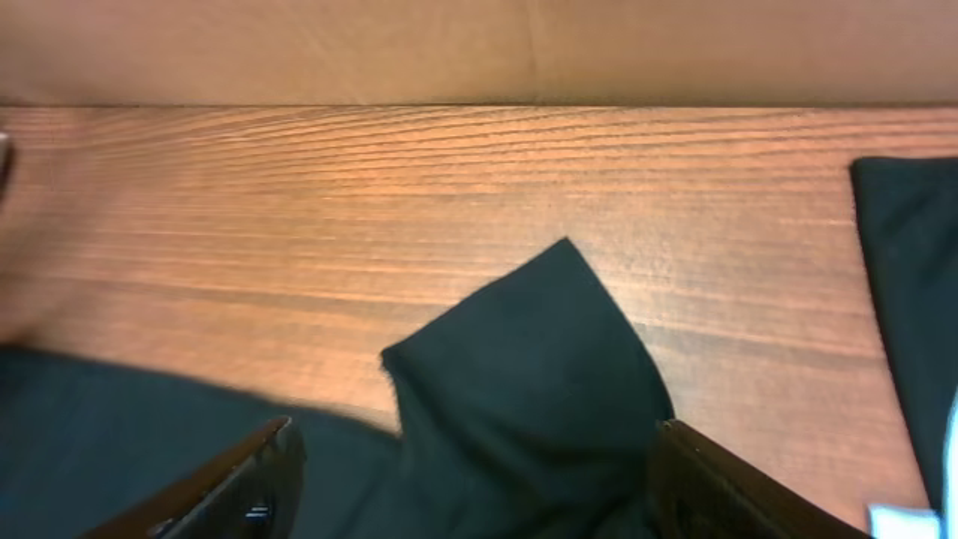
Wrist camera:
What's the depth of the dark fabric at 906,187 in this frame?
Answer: ~0.297 meters
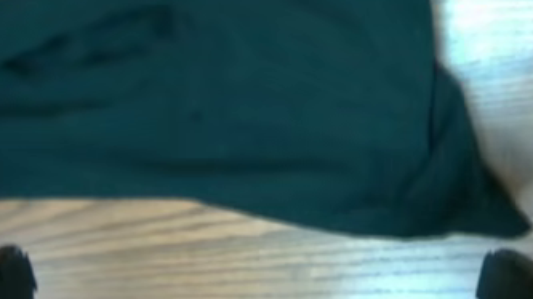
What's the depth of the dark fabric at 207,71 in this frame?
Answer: ~0.373 meters
